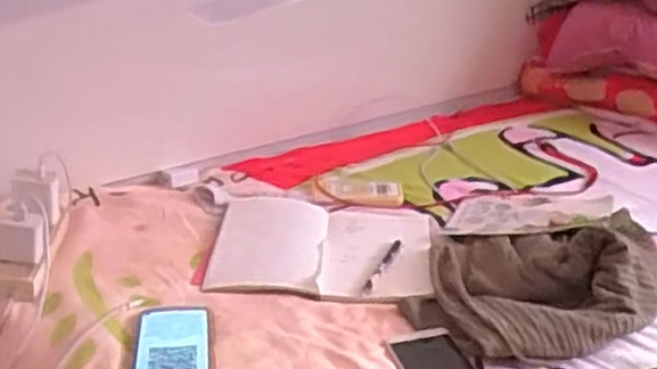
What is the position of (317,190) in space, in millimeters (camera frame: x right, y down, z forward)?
(-16, 9, 1127)

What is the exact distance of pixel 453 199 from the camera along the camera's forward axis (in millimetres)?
1124

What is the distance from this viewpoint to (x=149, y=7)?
108.9 cm

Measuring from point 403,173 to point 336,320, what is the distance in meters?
0.365

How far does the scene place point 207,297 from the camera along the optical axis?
89.1cm

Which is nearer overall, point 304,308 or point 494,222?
point 304,308

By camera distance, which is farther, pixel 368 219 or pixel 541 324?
pixel 368 219

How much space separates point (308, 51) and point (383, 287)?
22.25 inches

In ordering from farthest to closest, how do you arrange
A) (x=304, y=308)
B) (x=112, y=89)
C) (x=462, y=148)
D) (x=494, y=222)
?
1. (x=462, y=148)
2. (x=112, y=89)
3. (x=494, y=222)
4. (x=304, y=308)

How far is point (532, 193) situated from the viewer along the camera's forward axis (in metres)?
1.127

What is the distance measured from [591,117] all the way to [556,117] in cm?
6.1

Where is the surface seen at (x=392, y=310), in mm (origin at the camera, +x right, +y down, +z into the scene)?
(71, 141, 885)

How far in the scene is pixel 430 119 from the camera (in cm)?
140.7

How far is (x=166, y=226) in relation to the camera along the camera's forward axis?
101.4 cm

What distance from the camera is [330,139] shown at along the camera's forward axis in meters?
1.300

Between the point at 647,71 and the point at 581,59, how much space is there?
13.5 centimetres

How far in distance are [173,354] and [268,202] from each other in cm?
32.0

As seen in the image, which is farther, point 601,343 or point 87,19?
point 87,19

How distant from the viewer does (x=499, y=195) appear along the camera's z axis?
1126mm

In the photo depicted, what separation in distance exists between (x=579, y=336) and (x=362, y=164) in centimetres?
52.0

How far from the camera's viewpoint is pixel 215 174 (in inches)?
46.35

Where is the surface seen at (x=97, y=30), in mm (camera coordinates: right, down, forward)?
(-316, -211, 1096)

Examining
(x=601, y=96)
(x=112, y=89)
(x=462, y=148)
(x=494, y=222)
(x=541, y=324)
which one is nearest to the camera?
(x=541, y=324)
